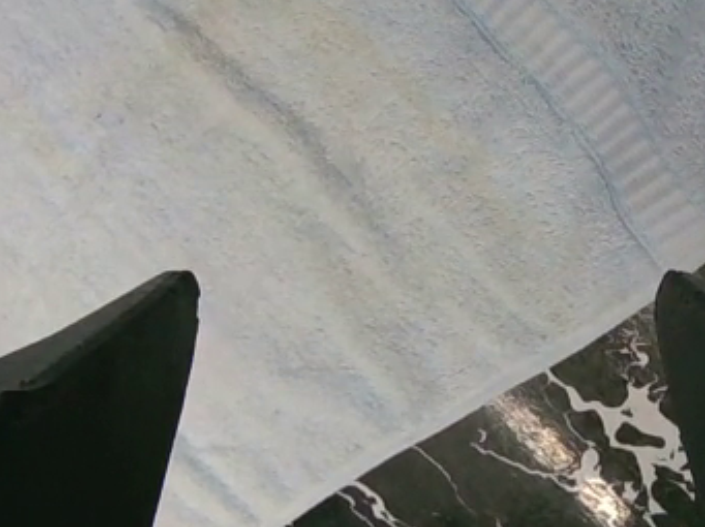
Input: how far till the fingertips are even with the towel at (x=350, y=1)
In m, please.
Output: 0.142 m more.
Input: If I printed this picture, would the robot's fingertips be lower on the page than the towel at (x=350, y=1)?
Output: Yes.
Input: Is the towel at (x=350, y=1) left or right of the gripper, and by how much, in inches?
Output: It comes to 1.0 in to the left.
